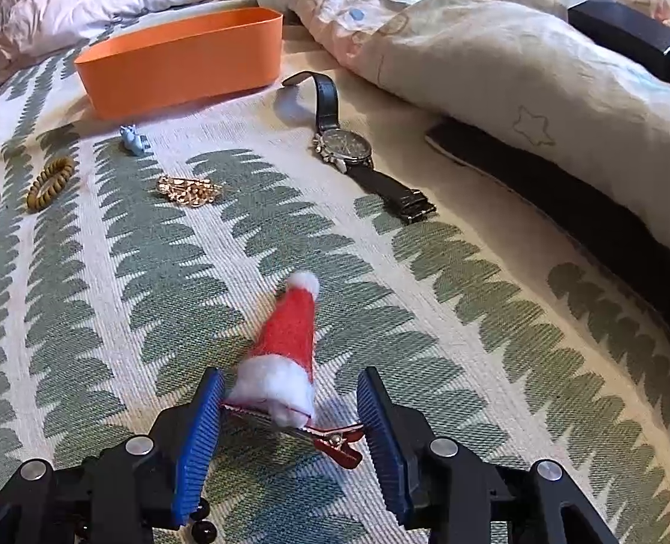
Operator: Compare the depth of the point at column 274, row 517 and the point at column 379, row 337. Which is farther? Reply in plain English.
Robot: Probably the point at column 379, row 337.
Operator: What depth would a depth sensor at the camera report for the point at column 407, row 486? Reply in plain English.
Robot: Its depth is about 66 millimeters.
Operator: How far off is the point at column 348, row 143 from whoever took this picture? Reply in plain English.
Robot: That's 258 millimeters.
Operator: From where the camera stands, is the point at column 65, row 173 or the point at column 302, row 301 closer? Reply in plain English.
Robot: The point at column 302, row 301 is closer.
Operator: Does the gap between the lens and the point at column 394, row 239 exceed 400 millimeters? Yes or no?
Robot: No
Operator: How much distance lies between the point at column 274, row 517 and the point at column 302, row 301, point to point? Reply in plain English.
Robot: 86 millimeters
